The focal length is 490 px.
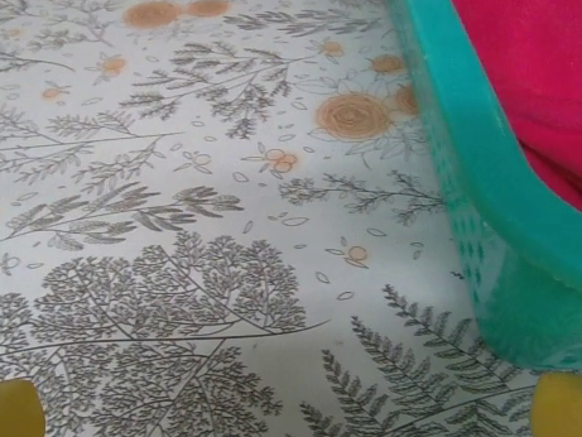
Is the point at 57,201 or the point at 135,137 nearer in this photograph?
the point at 57,201

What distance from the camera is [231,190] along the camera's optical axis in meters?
0.235

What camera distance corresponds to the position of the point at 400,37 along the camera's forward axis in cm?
31.2

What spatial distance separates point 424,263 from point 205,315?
0.302 ft

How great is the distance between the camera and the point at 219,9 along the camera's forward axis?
35.3 centimetres

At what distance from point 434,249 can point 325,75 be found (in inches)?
5.41

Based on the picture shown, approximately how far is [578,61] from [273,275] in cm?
14.6

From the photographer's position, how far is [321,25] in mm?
335

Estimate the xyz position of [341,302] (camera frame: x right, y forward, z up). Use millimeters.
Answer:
(20, 195, -33)

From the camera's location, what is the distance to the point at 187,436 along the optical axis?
0.533 ft

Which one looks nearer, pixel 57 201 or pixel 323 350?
pixel 323 350

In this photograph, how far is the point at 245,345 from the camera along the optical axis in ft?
0.602

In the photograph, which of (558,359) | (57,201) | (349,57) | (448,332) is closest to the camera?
(558,359)

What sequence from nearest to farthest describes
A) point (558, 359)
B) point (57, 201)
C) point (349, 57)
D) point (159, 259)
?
point (558, 359) → point (159, 259) → point (57, 201) → point (349, 57)

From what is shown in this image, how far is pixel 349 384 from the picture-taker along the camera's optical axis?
173mm

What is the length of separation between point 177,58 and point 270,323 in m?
0.198

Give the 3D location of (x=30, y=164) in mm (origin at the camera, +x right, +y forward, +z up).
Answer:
(-134, 249, 28)

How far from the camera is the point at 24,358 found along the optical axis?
0.181 metres

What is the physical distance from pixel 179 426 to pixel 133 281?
64 millimetres

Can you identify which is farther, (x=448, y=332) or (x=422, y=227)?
(x=422, y=227)

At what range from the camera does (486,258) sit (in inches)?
5.96

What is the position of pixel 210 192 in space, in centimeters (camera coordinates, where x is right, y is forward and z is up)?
(-3.9, 23.4, 1.2)

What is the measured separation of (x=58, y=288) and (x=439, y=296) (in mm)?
155
